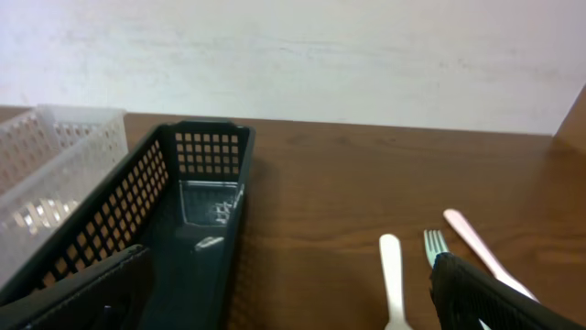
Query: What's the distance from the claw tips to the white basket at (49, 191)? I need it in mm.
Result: 286 mm.
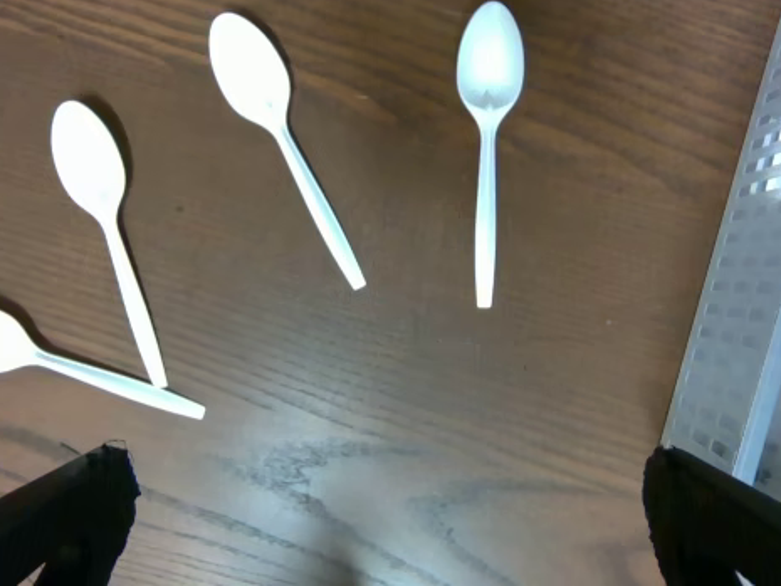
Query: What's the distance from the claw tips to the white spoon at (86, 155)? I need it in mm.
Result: 289 mm.
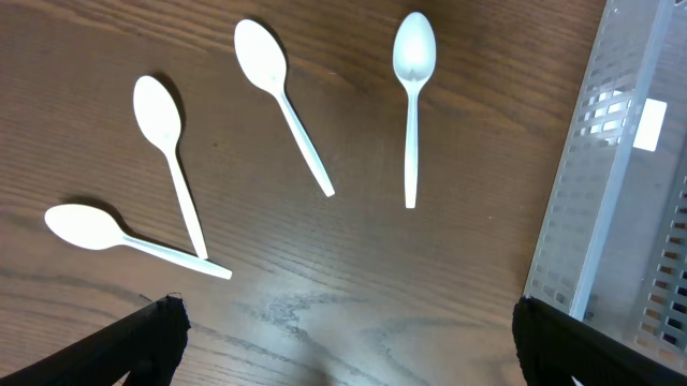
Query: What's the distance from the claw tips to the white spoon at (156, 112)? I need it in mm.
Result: 289 mm.
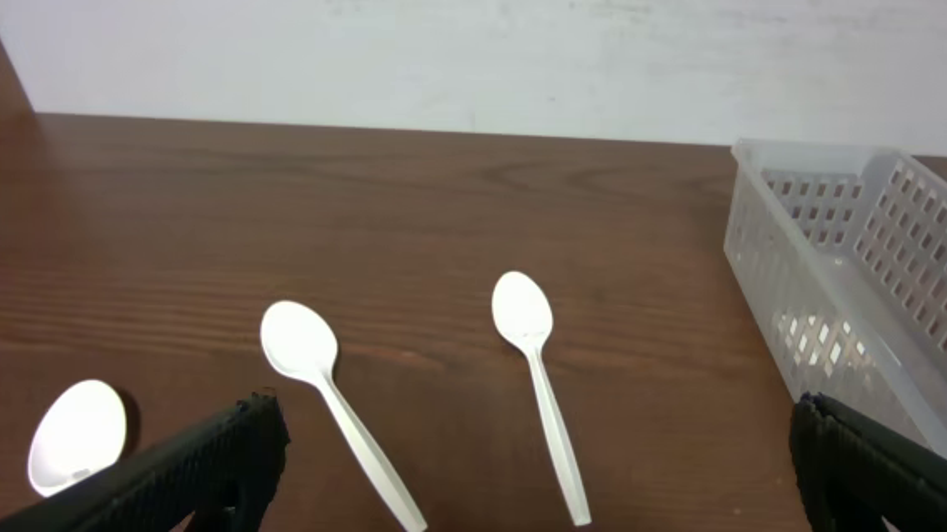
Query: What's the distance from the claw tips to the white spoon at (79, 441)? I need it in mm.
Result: 272 mm.
